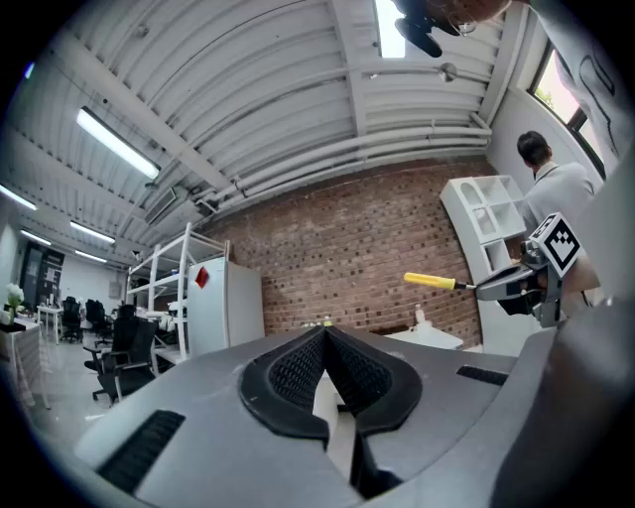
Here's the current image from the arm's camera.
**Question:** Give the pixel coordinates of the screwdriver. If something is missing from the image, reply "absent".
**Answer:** x=430, y=282

